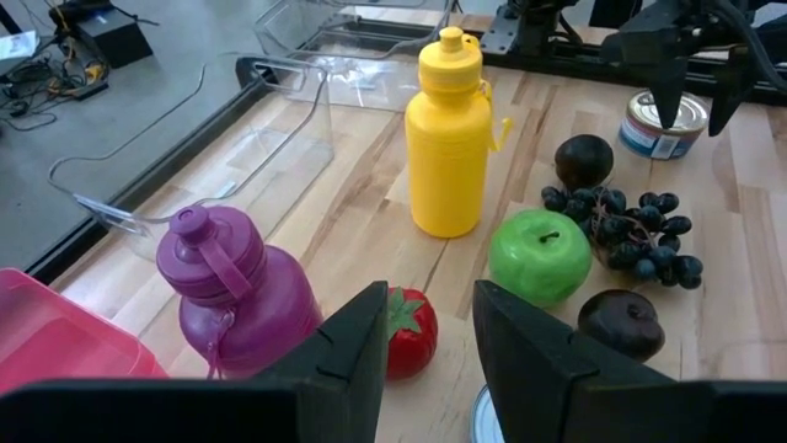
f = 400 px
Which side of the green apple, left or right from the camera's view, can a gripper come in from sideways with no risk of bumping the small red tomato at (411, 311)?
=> right
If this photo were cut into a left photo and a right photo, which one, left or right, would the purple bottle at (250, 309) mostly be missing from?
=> right
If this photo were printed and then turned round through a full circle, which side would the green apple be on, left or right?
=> right
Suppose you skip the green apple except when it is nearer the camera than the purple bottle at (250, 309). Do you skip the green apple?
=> yes
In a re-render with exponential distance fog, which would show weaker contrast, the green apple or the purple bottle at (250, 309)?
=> the green apple
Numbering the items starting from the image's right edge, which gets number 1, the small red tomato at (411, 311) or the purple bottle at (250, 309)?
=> the small red tomato
